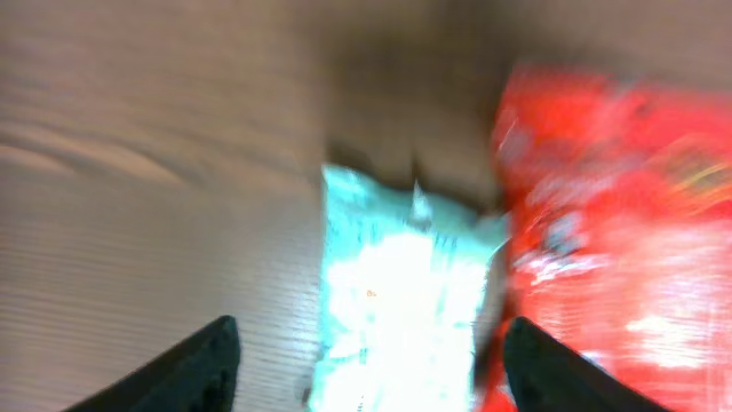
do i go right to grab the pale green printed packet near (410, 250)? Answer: yes
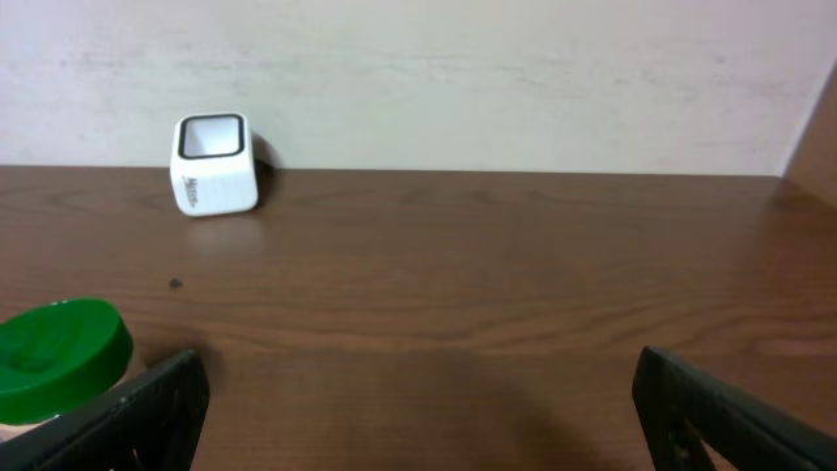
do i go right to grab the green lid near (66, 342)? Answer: no
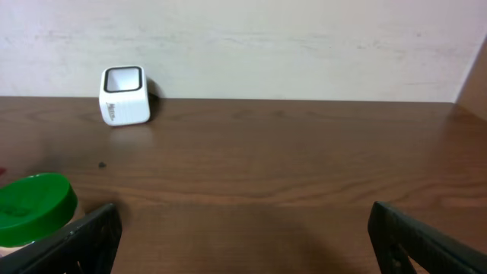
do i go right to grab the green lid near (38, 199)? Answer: no
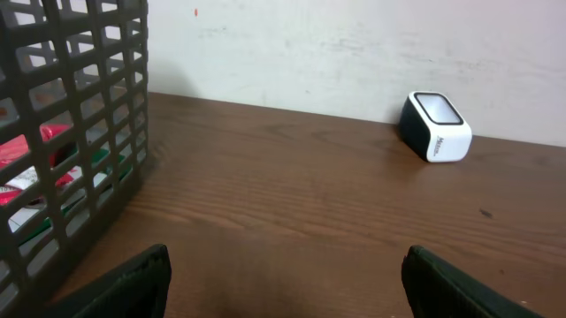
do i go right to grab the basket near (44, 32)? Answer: no
